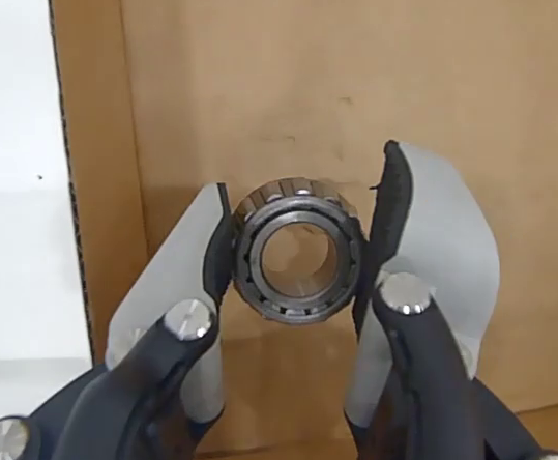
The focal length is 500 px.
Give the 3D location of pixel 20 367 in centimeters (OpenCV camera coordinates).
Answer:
(-9.2, 4.8, 17.7)

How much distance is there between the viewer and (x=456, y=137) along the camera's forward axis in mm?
173

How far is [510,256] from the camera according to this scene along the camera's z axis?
17.6 centimetres

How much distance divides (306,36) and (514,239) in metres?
0.10

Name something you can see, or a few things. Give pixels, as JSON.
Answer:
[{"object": "small roller bearing", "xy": [292, 263]}]

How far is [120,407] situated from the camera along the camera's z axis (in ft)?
0.24

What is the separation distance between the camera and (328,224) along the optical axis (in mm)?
118

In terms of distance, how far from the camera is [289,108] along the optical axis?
17.1 centimetres

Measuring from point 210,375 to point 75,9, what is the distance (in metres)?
0.10

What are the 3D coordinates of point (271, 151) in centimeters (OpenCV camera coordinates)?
(-0.3, -2.7, 17.2)

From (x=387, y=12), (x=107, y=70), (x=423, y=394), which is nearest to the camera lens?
(x=423, y=394)

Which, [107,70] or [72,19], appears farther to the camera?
[107,70]

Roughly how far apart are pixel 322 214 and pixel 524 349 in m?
0.11

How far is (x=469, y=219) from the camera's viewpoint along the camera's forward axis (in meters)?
0.10

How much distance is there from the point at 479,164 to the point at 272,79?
0.261ft

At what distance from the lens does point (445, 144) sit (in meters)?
0.17

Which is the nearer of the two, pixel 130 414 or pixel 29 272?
pixel 130 414

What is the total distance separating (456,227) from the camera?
9.6cm
